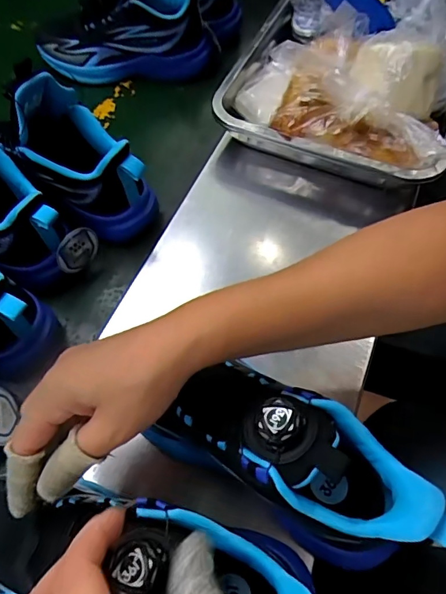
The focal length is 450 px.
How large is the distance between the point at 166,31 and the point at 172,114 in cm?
10.0

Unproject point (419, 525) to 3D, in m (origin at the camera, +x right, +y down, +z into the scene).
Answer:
(0.105, 0.122, 0.246)

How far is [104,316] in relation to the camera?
451mm

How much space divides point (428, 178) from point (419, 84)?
0.321 ft

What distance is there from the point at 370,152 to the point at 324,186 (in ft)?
0.258

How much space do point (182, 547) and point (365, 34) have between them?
1.782 ft

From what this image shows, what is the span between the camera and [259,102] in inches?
20.19

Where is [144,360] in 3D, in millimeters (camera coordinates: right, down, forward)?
(-42, 34, 241)

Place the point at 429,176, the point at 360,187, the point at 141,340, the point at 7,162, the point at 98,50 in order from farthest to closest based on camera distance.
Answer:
the point at 98,50 → the point at 360,187 → the point at 429,176 → the point at 7,162 → the point at 141,340

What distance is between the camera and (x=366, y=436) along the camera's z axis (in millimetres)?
289

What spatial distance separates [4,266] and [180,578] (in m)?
0.331

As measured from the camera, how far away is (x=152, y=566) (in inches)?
8.97

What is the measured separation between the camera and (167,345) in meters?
0.244

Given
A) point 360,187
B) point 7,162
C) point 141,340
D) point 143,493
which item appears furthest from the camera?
point 360,187

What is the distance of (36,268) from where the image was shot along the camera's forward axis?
1.401 feet

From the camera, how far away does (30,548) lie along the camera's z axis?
10.86 inches

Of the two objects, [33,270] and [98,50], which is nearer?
[33,270]

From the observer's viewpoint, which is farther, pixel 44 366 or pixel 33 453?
pixel 44 366

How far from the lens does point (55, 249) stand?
425mm

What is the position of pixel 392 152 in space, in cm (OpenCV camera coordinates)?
(17.2, -14.7, 46.2)

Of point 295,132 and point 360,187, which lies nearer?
point 295,132

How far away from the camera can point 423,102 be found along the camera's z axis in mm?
481

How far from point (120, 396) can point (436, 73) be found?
0.467 m
